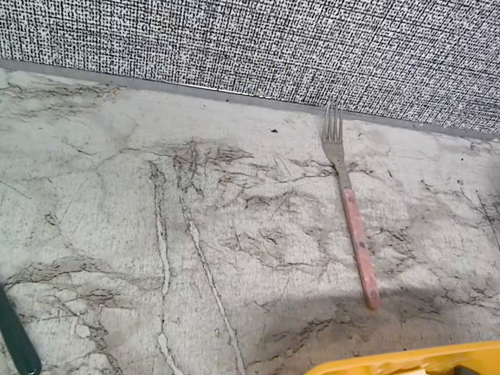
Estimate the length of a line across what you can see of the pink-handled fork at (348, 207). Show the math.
Physical size ≈ 21.3 cm
Endpoints: (326, 108), (371, 310)
Apparent size = sqrt((371 - 326)^2 + (310 - 108)^2) = 207 px
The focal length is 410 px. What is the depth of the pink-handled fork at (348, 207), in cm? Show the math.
Distance = focal length * physical size / apparent size = 410 * 21.3 / 207 = 42.2 cm
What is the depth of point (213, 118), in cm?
42.9
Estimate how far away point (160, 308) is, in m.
0.331
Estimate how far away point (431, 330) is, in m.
0.379
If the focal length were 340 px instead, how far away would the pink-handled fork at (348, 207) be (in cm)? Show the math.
Distance = focal length * physical size / apparent size = 340 * 21.3 / 207 = 35.0 cm
